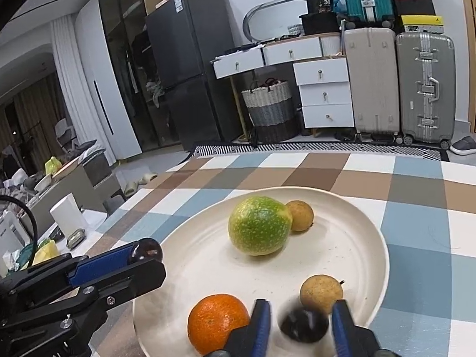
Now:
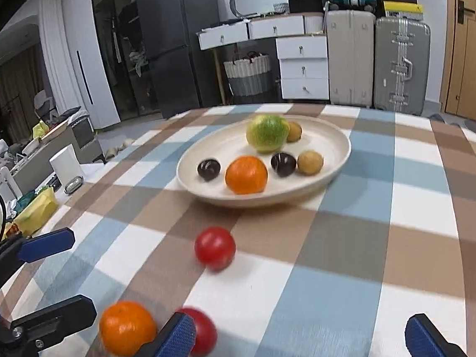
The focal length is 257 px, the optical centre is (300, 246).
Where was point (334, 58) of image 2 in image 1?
[355, 81]
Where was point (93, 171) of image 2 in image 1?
[97, 221]
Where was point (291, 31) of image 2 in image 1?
[308, 54]
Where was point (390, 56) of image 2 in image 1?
[415, 76]
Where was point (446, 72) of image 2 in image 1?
[472, 88]
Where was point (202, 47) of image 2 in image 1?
[218, 76]
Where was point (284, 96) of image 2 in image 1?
[307, 125]
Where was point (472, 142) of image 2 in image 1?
out of view
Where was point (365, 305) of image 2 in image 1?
out of view
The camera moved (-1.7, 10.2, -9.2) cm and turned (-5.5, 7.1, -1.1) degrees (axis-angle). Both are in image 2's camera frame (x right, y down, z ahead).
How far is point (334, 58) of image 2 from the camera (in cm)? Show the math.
Same point in image 1: (355, 81)
Lens distortion: too large to triangulate
Depth ≈ 131.6 cm
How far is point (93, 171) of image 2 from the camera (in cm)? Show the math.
Same point in image 1: (97, 221)
Lens distortion: too large to triangulate
Depth ≈ 58.3 cm
